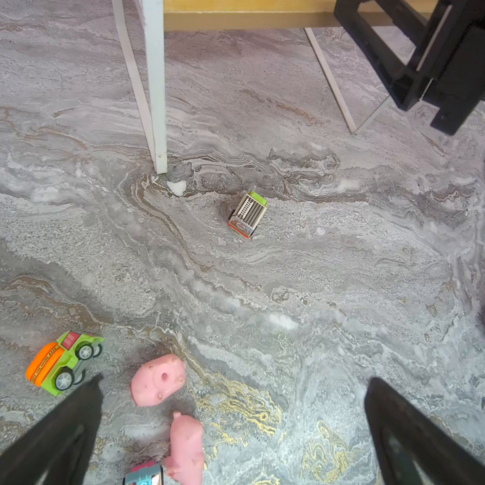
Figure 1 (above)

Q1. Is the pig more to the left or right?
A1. left

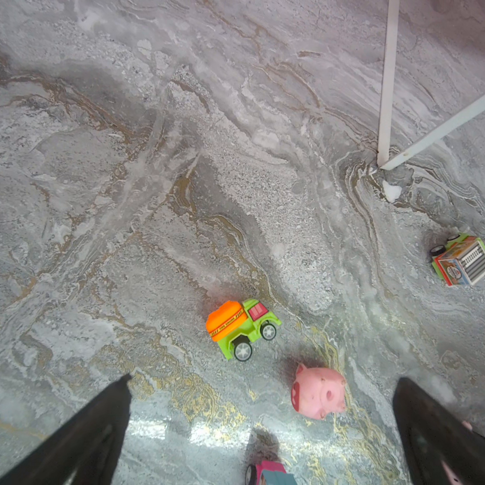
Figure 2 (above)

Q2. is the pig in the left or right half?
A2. right

